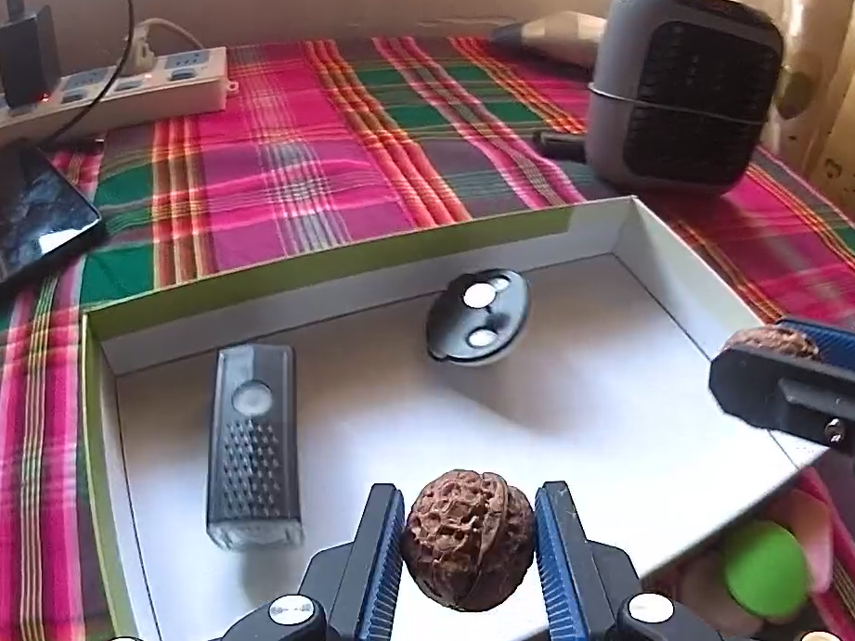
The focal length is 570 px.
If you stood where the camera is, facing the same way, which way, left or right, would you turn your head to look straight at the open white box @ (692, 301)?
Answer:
right
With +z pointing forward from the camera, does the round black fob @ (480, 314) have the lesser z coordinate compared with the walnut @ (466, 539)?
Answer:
no
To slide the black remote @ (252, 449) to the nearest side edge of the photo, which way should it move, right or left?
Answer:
left
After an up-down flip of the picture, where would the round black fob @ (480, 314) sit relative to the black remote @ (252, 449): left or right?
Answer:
right
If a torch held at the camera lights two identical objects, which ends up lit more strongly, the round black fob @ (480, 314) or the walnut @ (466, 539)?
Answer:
the walnut
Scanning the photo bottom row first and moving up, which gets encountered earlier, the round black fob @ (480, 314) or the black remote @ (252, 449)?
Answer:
the black remote
